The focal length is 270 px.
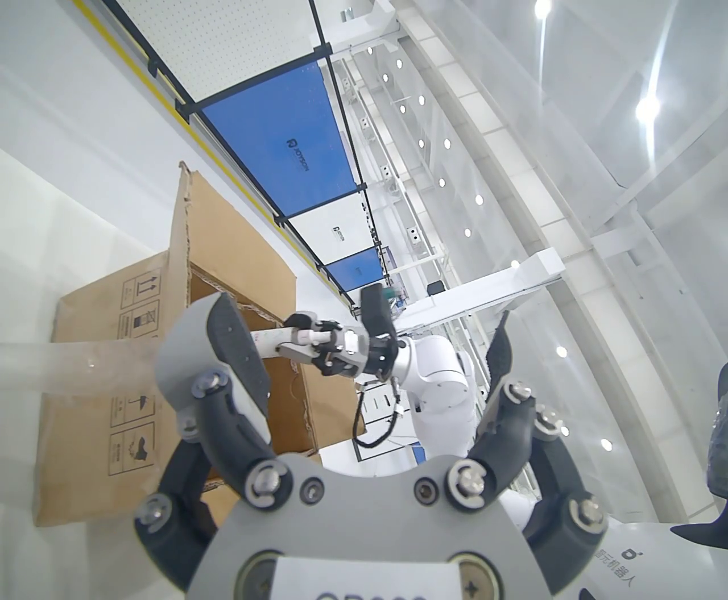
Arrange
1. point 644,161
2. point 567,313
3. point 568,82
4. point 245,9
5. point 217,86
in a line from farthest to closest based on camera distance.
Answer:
point 567,313 → point 568,82 → point 644,161 → point 217,86 → point 245,9

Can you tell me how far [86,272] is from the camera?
336mm

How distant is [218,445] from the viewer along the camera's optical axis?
6.8 cm

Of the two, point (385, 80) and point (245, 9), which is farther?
point (385, 80)

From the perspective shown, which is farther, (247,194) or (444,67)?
(444,67)

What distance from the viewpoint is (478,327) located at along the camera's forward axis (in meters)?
6.410

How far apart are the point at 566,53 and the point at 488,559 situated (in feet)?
17.831

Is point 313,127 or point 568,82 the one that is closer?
point 313,127

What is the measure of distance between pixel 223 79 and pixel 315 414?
7.531 feet

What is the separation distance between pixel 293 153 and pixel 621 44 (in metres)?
3.947

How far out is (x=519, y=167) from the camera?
15.186 ft

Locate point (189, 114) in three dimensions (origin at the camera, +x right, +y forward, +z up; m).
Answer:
(-1.296, 1.848, 1.329)

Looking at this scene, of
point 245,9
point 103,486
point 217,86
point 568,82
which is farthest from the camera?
point 568,82

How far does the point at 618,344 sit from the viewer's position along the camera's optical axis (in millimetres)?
3888

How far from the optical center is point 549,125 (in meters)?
4.084

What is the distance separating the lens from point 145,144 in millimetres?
1386

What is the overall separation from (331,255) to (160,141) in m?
2.517

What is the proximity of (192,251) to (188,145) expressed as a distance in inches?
81.49

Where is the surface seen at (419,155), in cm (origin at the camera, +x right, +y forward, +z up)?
(125.8, 681.4, 365.9)

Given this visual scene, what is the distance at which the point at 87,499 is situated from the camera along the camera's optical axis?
19.6 cm

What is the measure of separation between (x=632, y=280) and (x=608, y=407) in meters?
2.221

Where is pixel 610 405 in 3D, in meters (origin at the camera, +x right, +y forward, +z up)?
(4.101, 4.386, -1.806)

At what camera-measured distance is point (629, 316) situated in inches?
154.27
